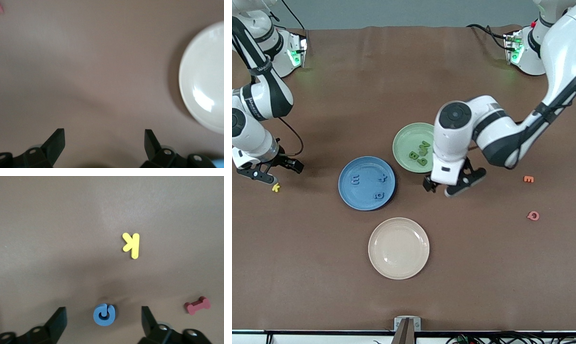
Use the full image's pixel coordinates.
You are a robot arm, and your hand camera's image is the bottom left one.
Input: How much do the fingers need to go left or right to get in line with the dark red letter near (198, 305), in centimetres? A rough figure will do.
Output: Right by 13 centimetres.
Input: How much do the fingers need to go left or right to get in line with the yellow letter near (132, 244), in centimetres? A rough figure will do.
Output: Right by 4 centimetres.
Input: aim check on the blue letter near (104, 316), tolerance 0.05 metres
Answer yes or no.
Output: Yes.
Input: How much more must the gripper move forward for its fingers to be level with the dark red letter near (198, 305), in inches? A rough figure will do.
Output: 1 inch.
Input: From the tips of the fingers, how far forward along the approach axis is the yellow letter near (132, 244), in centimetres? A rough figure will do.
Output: 2 centimetres.
